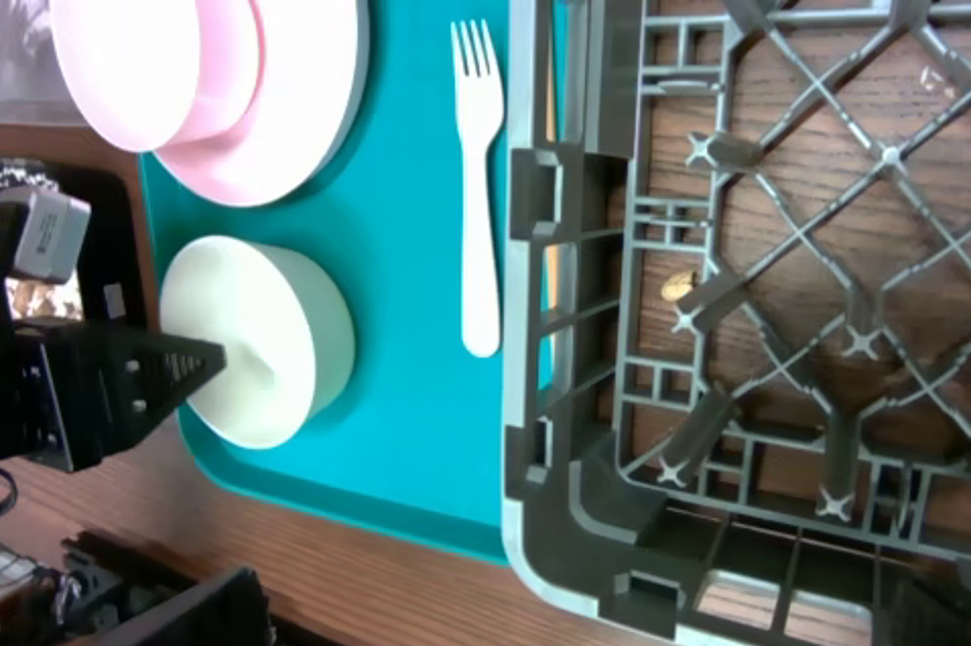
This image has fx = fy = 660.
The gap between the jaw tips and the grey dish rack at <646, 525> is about 196mm.
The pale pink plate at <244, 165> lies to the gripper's left.
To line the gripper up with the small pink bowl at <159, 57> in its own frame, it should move 220mm to the left and 74mm up.
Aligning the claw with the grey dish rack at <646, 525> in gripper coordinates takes 28mm to the right and 112mm down.
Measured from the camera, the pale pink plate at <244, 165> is 382mm away.
